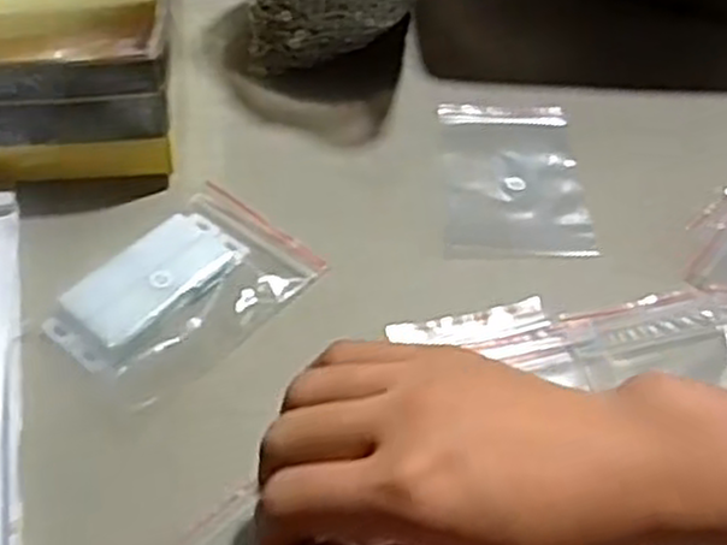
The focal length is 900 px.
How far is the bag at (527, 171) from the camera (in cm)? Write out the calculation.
Opposite edges: (441, 180), (580, 181)
Actual size ≈ 8.0 cm
Size in pixels = √((580 − 441)² + (181 − 180)²) = 139 px
Depth = focal length × actual size ÷ size in pixels = 900 × 8.0 ÷ 139 = 51.8 cm
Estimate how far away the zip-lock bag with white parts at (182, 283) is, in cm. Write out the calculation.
Opposite edges: (87, 371), (276, 229)
Actual size ≈ 11.2 cm
Size in pixels = √((276 − 87)² + (371 − 229)²) = 236 px
Depth = focal length × actual size ÷ size in pixels = 900 × 11.2 ÷ 236 = 42.7 cm
